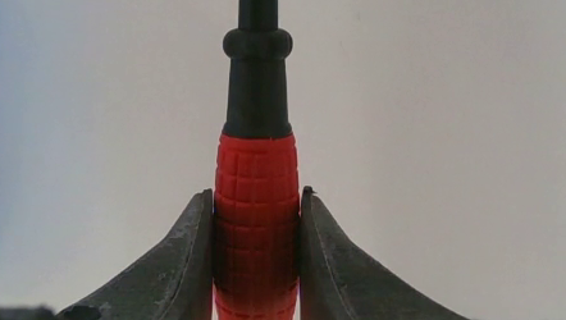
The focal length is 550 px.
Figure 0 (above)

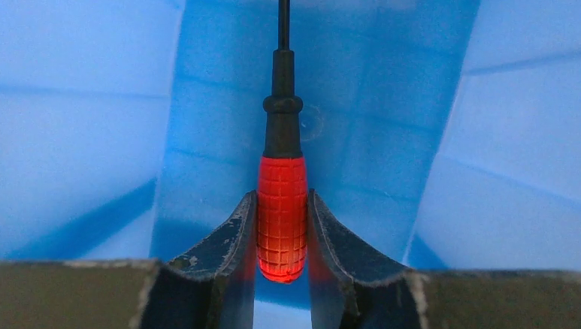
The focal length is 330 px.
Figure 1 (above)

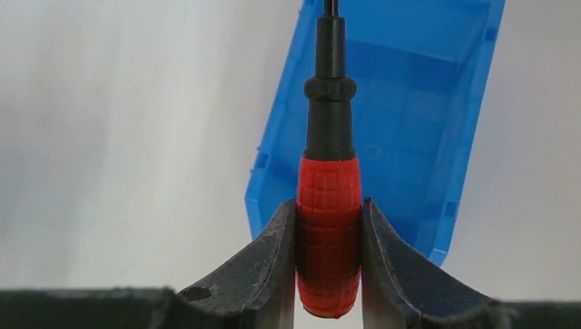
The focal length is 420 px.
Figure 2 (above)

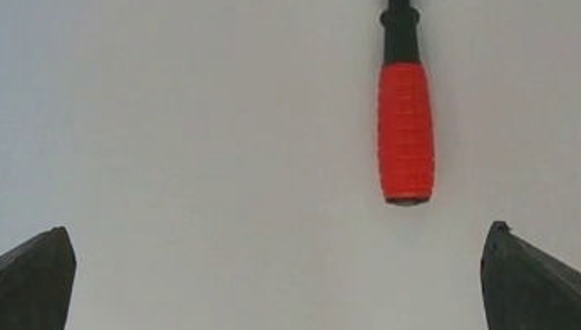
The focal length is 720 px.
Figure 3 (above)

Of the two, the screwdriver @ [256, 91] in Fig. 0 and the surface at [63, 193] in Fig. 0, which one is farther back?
surface at [63, 193] in Fig. 0
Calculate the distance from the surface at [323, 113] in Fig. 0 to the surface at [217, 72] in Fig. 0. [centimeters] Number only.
8
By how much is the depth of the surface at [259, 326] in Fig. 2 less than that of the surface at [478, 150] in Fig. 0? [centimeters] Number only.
30
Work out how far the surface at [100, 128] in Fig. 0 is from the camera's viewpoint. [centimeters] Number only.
38
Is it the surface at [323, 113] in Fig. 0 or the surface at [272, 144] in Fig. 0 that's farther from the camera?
surface at [323, 113] in Fig. 0
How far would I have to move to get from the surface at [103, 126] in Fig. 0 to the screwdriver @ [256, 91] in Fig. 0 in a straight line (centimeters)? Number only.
28
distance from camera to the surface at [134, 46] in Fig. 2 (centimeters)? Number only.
49
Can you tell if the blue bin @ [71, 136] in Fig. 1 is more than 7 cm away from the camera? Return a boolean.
true
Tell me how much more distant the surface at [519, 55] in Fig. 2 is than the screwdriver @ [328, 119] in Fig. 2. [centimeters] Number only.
27
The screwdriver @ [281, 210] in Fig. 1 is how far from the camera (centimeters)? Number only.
13
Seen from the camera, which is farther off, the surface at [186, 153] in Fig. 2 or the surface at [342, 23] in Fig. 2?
surface at [186, 153] in Fig. 2
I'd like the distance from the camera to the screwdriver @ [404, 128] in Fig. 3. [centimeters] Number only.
29
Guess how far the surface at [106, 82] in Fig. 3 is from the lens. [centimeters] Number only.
32
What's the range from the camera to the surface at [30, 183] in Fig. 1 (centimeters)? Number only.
7
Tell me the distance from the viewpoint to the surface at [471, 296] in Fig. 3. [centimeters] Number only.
30
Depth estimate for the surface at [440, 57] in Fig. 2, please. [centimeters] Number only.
41
